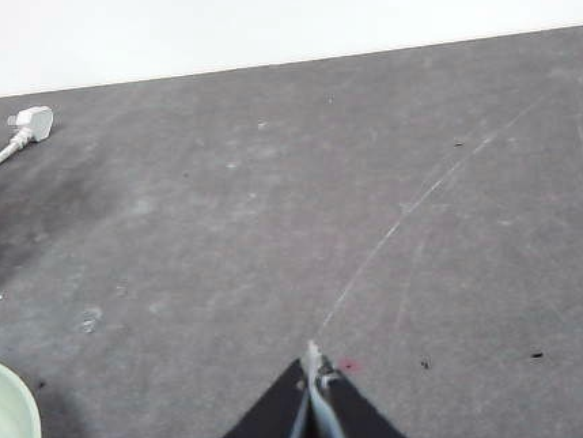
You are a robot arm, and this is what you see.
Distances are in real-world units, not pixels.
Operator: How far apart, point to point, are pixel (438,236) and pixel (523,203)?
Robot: 6.6 centimetres.
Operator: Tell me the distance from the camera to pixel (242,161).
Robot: 53.0 centimetres.
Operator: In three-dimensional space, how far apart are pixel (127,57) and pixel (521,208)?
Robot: 55.7 centimetres.
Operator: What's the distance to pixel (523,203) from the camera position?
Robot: 40.0 centimetres.
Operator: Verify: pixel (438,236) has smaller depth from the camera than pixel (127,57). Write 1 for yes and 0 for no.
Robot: 1
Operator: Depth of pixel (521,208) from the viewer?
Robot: 39.6 centimetres.
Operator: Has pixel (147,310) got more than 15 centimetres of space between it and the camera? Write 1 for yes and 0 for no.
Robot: 1
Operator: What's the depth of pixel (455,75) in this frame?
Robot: 63.3 centimetres.
